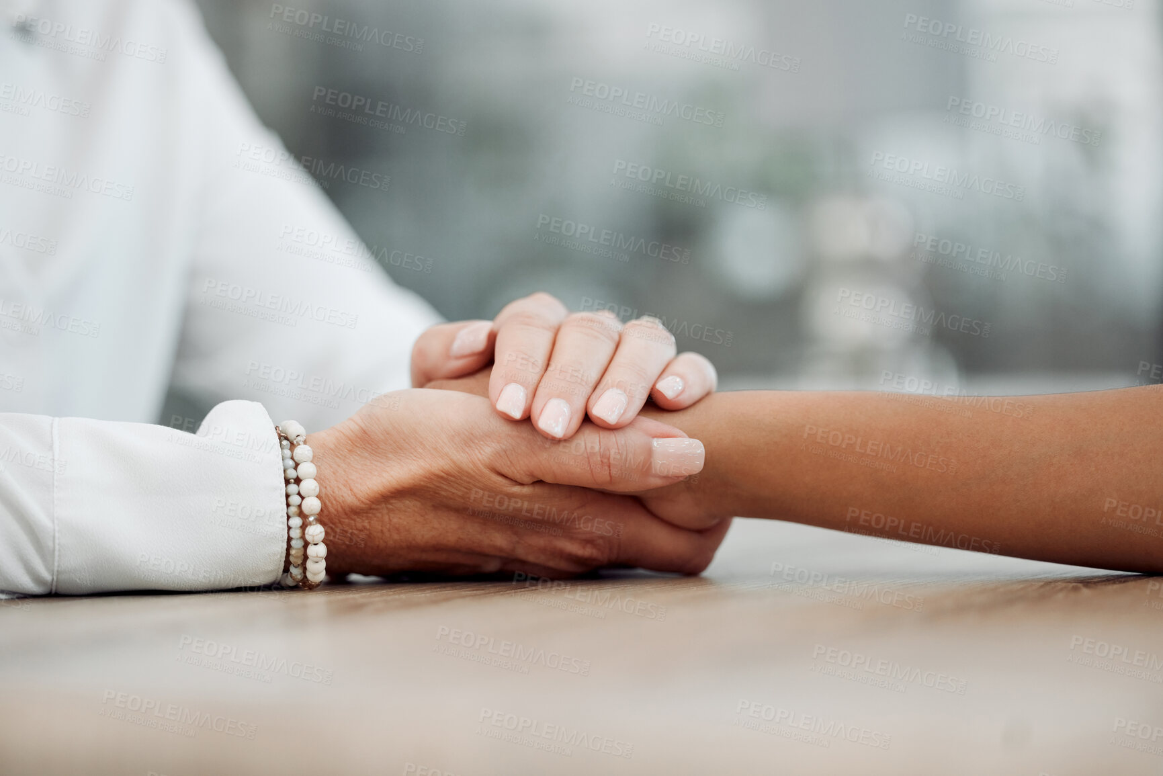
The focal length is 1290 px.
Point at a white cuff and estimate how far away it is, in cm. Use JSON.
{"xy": [168, 502], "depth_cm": 38.9}
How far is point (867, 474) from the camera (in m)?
0.432
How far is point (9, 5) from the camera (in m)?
0.569
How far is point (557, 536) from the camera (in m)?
0.444
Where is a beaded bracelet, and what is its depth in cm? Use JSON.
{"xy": [302, 508], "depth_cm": 40.4}
